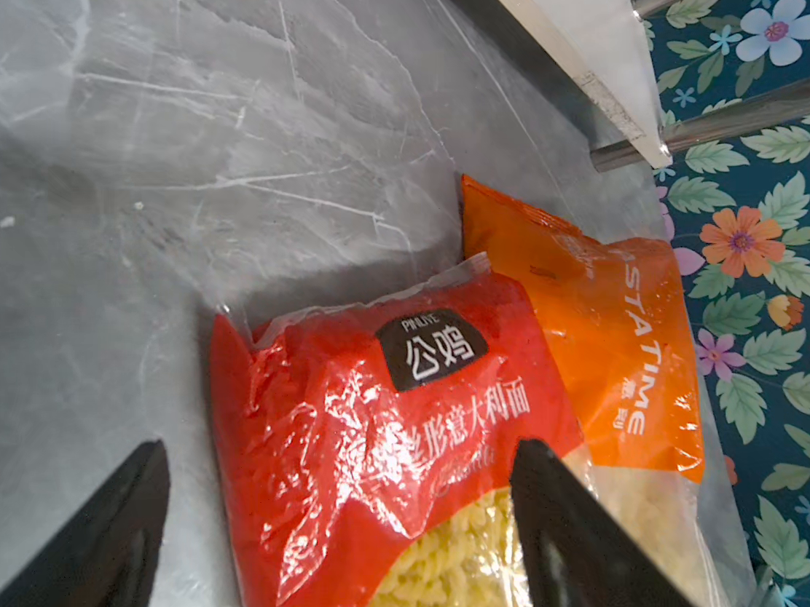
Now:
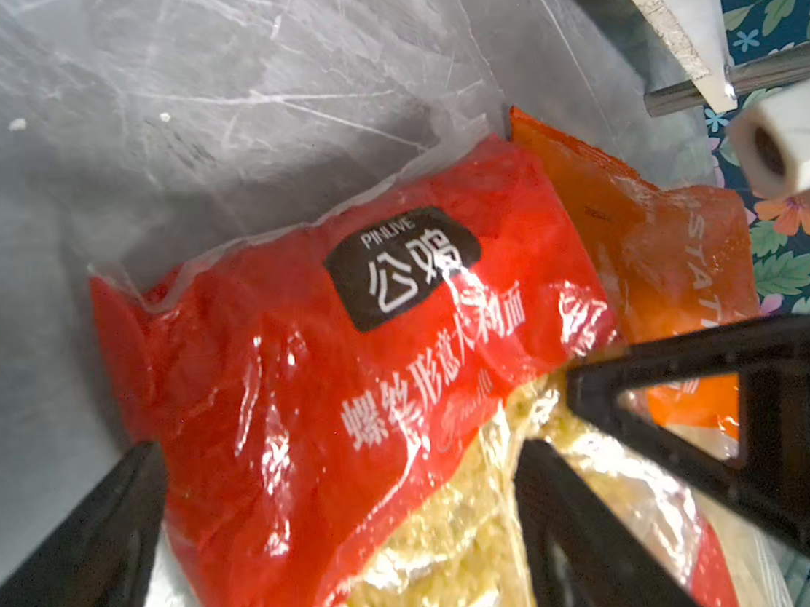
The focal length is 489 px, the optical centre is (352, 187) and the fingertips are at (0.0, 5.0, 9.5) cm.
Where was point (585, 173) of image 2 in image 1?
[529, 235]
